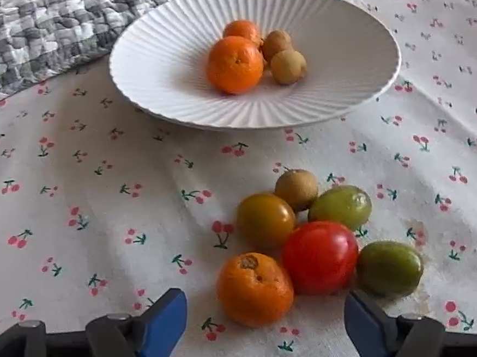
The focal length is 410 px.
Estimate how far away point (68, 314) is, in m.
0.191
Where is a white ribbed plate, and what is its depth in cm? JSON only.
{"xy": [158, 58], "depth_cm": 29.8}
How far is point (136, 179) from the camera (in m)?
0.245
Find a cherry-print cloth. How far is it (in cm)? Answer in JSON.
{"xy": [61, 208], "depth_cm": 23.4}
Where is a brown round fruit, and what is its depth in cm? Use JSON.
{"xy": [288, 66], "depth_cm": 29.3}
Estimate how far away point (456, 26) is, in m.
0.371
